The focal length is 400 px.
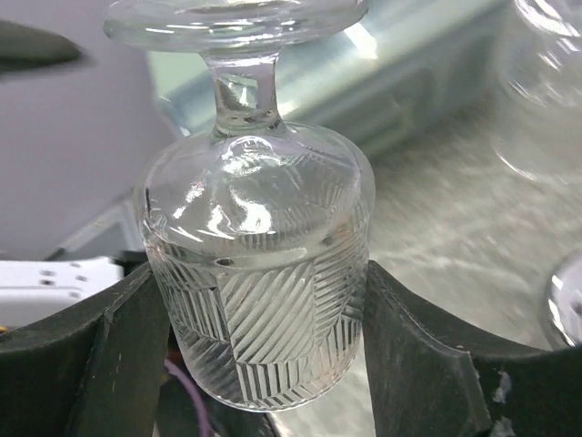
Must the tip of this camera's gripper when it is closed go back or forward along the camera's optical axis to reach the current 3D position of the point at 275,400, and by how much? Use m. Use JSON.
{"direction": "back", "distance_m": 0.027}

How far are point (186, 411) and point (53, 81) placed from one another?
459 mm

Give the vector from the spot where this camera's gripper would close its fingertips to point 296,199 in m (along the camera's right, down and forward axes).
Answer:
(0.010, -0.022, -0.057)

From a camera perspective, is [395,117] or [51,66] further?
[395,117]

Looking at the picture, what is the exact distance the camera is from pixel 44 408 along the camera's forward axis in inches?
2.43

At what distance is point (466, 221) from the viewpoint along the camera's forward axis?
1.580ft

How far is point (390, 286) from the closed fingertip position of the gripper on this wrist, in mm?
52

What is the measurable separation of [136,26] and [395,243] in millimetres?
454

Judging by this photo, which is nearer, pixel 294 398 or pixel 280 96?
pixel 294 398

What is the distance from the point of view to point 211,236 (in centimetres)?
9.1

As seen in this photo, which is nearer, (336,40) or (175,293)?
(175,293)

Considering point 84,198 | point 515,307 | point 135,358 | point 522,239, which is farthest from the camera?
point 84,198

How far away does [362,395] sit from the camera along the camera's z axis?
42.3 cm

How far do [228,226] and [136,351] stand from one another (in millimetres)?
42

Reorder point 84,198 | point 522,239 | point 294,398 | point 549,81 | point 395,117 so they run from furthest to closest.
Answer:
point 84,198
point 395,117
point 522,239
point 549,81
point 294,398

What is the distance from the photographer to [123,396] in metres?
0.092

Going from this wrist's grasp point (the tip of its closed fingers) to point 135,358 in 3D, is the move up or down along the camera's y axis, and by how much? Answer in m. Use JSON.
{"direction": "down", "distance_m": 0.017}

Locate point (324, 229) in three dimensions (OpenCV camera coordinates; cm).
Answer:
(0.8, 0.3, 9.3)

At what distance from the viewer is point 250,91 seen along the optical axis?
91 mm

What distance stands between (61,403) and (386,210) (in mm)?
490

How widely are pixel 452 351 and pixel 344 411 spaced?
40.0cm

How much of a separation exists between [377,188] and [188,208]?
476mm

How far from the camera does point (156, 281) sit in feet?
0.385

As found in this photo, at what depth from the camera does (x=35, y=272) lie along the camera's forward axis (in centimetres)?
36.0

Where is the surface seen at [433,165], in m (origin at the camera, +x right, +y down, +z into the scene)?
(0.193, -0.072, 0.536)

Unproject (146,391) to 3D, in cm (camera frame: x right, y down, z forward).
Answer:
(-4.0, 4.8, 10.8)

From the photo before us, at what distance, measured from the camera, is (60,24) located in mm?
479
